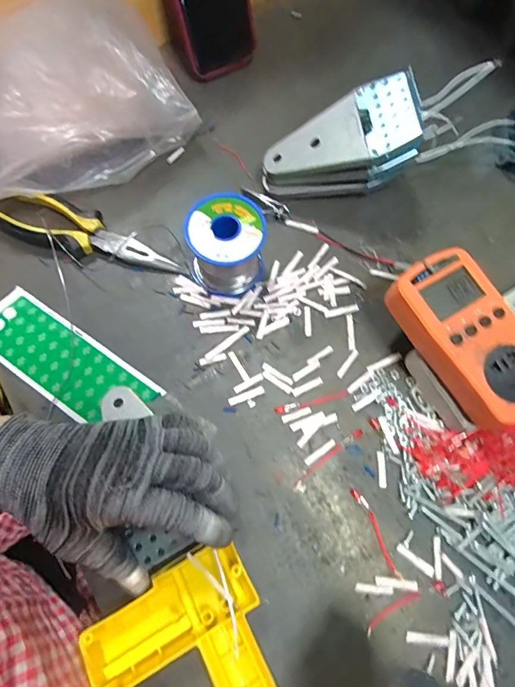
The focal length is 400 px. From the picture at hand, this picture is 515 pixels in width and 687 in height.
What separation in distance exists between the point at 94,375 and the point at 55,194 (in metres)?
0.175

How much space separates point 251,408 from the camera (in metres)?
0.339

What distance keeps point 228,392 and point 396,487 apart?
0.512ft

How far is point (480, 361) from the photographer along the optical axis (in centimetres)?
28.3

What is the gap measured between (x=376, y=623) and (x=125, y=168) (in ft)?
1.466

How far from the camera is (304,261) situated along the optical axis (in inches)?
15.15

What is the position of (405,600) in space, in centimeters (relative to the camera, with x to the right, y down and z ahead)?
(10.9, 18.9, 29.7)

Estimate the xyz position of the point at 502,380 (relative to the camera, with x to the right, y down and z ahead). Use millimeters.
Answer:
(171, 25, 281)

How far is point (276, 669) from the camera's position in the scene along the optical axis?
285 millimetres

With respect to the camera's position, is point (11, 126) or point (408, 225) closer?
point (11, 126)

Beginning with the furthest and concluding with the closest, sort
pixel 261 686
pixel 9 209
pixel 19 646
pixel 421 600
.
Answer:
pixel 9 209 > pixel 421 600 > pixel 261 686 > pixel 19 646

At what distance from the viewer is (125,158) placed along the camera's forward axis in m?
0.395

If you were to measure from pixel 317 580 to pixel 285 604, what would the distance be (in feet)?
0.097

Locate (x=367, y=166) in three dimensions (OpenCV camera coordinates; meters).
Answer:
(0.100, -0.160, 0.364)

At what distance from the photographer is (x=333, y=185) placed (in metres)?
0.388

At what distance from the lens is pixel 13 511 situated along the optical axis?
0.245 m

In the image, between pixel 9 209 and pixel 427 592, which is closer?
pixel 427 592

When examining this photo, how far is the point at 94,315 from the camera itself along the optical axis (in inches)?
14.25

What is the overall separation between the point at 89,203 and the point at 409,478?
0.382m

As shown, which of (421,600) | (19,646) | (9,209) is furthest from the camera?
(9,209)

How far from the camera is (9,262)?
373mm

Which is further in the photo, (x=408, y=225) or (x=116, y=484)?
(x=408, y=225)

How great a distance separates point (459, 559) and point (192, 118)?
1.476ft
